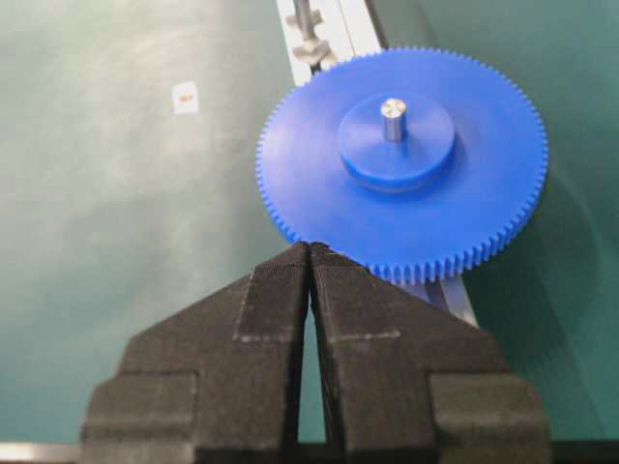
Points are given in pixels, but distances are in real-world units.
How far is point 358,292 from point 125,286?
0.885 ft

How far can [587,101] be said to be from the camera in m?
0.374

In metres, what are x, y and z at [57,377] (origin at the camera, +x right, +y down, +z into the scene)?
(-0.133, 0.073, 0.336)

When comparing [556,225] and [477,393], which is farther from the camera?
[556,225]

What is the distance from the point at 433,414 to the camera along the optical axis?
0.257 ft

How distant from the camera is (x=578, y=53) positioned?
39.6 cm

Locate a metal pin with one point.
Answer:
(394,118)

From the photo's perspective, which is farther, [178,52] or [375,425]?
[178,52]

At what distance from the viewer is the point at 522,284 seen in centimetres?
31.8

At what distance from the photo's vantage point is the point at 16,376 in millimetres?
341

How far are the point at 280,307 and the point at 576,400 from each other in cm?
22.2

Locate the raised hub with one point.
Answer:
[396, 140]

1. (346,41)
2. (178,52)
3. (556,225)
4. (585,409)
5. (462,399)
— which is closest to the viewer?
(462,399)

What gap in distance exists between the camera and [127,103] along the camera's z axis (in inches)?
17.58

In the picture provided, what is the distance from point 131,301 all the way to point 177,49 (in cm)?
21.1

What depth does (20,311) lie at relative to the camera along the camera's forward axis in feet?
1.195

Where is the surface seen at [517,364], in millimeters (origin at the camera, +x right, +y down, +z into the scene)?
(100, 58, 296)

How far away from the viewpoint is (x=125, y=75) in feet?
1.523

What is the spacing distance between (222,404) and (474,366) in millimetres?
34
